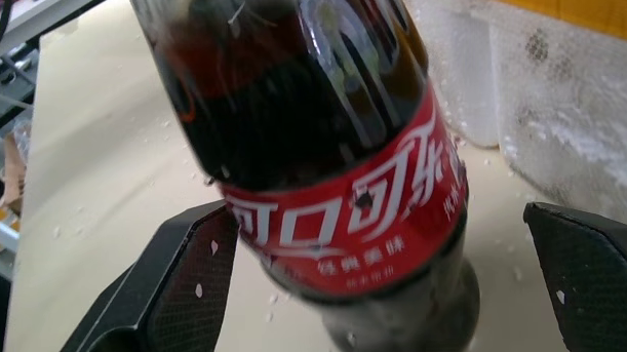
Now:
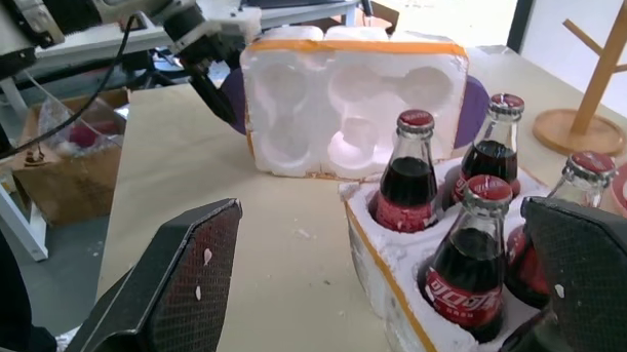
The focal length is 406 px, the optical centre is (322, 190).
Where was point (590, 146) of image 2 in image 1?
out of view
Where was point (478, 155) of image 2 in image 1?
out of view
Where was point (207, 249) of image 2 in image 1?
on the gripper
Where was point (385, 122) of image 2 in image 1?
out of view
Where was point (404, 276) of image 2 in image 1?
out of view
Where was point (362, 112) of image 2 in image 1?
out of view
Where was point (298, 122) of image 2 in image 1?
out of view
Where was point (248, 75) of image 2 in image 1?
out of view
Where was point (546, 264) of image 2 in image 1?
on the gripper
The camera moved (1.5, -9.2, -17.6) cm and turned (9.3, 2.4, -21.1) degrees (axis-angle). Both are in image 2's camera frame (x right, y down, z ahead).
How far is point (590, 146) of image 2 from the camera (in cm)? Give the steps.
Match in image 1: out of view, so can't triangulate
Depth ~ 57.5 cm
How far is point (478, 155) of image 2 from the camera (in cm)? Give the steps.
Match in image 1: out of view, so can't triangulate
Depth ~ 33.8 cm
